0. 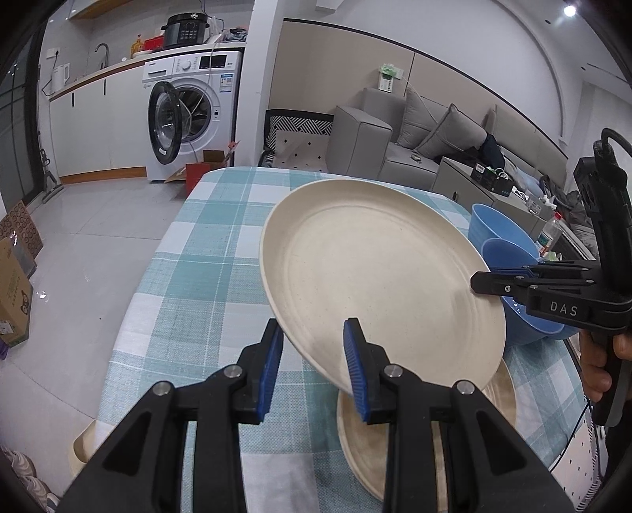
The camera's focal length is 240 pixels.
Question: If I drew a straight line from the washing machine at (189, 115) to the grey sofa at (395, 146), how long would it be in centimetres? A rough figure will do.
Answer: Roughly 130 cm

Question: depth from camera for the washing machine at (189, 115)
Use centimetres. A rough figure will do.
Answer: Roughly 96 cm

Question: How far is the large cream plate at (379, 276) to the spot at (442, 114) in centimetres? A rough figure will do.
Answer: Roughly 185 cm

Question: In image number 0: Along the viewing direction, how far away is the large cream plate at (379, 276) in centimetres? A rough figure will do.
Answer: Roughly 18 cm

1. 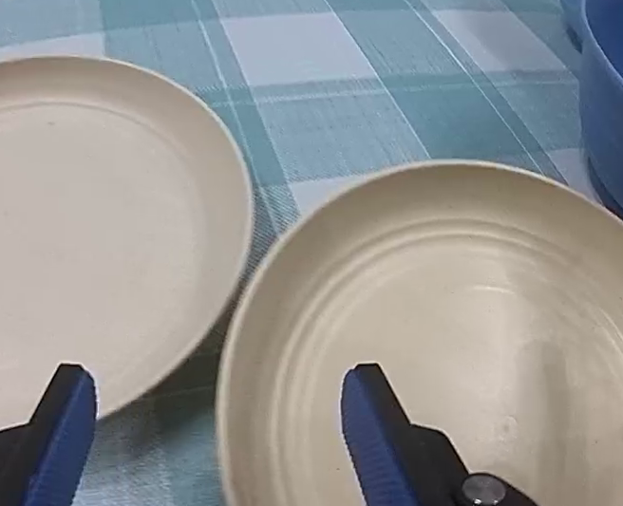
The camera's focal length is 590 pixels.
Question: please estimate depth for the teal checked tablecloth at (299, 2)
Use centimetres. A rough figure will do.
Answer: Roughly 36 cm

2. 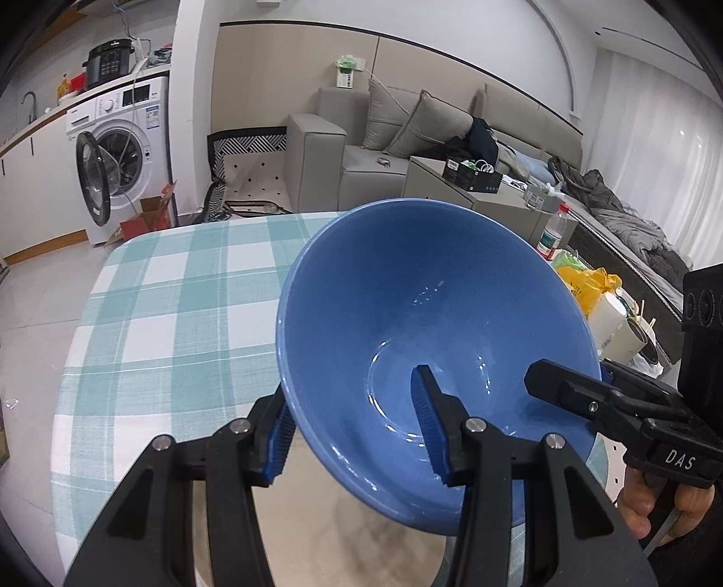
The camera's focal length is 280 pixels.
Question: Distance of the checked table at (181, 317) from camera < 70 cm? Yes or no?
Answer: Yes

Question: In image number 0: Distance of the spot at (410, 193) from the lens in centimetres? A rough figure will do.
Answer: Roughly 57 cm

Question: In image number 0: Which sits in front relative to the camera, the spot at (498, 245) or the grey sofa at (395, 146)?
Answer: The spot at (498, 245)

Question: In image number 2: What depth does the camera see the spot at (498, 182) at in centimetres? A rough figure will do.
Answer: Roughly 79 cm

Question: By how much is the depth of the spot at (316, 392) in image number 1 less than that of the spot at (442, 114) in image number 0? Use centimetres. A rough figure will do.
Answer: 117 cm

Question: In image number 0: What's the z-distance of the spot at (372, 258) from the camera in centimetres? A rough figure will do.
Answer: Roughly 18 cm

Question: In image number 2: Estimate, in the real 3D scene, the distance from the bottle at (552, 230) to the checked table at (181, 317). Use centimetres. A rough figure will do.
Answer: Roughly 95 cm

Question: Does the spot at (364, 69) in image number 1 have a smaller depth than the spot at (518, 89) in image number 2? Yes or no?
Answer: Yes

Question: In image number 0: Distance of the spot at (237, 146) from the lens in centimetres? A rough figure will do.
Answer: Roughly 129 cm

